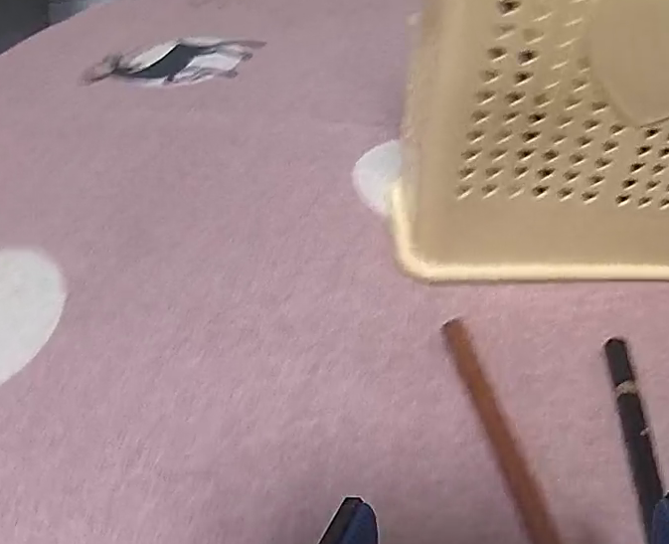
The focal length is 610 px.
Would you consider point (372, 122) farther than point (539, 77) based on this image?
Yes

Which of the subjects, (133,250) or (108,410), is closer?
(108,410)

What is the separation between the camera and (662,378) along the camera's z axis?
182mm

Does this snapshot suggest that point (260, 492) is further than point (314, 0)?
No

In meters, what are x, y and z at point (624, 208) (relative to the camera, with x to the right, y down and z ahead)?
(0.099, -0.024, 0.195)

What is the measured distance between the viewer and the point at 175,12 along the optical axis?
1.379 ft

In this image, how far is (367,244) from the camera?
0.23 metres

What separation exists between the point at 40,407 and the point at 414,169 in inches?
5.75

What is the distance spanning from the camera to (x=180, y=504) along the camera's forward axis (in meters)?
0.15

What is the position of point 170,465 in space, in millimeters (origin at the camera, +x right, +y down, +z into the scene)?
(-49, 52, 164)

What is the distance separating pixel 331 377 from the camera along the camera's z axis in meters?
0.19

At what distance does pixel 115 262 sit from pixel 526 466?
0.17 metres

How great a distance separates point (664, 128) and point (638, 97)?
0.02 meters

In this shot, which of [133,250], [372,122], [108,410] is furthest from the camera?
[372,122]

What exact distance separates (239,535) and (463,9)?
14.8 centimetres

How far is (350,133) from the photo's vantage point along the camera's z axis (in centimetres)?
28.9

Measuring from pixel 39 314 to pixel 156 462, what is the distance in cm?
8.1

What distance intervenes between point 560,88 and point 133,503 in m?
0.17

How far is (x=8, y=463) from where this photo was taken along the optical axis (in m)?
0.16

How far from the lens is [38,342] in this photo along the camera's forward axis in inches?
7.77

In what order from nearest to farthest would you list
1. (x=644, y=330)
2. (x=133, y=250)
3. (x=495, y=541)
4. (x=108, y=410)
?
1. (x=495, y=541)
2. (x=108, y=410)
3. (x=644, y=330)
4. (x=133, y=250)

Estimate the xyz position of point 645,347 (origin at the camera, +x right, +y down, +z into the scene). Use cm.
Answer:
(10.8, 2.6, 19.2)

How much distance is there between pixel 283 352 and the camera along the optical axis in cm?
19.3
